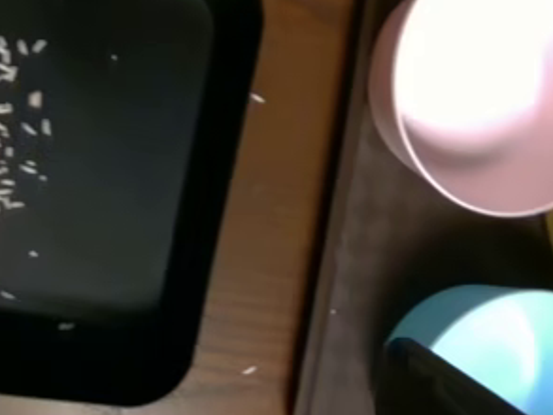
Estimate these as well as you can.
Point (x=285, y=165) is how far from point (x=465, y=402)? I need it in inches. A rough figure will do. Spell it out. nine inches
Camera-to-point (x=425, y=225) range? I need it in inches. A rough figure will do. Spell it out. thirteen inches
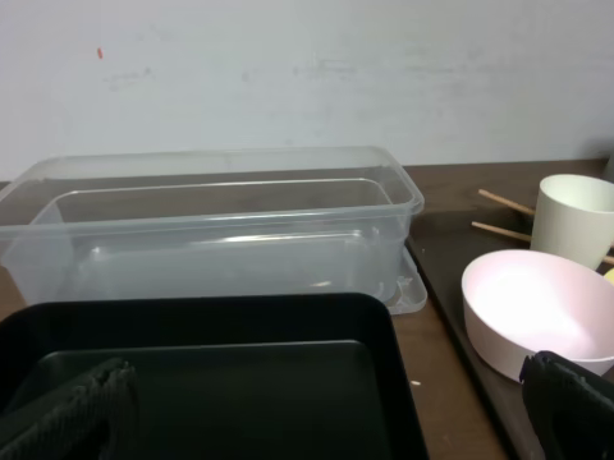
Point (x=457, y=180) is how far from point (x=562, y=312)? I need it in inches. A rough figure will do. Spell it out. eleven inches
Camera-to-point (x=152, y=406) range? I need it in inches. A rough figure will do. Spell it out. eleven inches
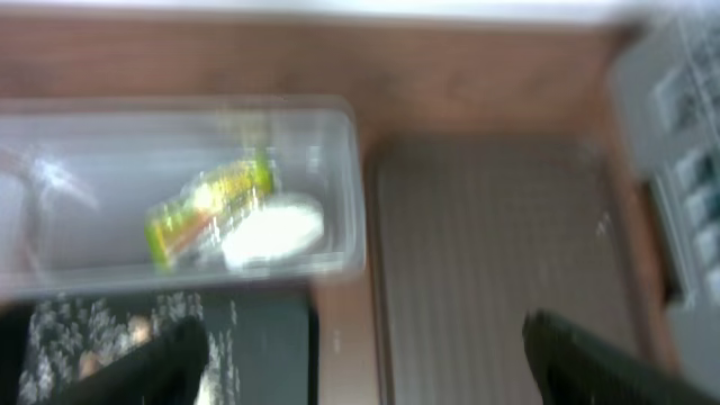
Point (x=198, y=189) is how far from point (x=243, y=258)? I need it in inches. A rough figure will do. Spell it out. three inches
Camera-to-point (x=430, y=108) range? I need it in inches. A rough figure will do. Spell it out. seventeen inches
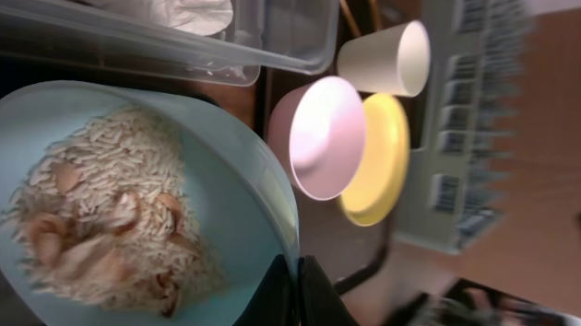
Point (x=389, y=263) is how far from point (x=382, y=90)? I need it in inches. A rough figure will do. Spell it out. fourteen inches
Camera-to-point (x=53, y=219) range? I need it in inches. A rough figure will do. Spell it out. five inches
